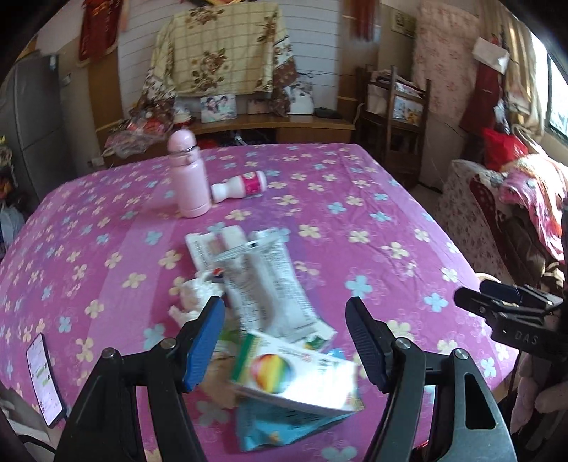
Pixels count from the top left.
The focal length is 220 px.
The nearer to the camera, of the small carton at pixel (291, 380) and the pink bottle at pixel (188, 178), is the small carton.
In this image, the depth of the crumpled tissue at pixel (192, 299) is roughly 21.8 cm.
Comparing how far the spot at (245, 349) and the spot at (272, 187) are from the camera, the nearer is the spot at (245, 349).
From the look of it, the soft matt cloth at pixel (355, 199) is 46.4 cm from the camera.
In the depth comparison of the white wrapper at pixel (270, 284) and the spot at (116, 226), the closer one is the white wrapper at pixel (270, 284).
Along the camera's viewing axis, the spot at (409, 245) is 35.6 cm out.
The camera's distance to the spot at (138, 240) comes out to 35.2 cm.
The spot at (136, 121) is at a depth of 108.4 cm.
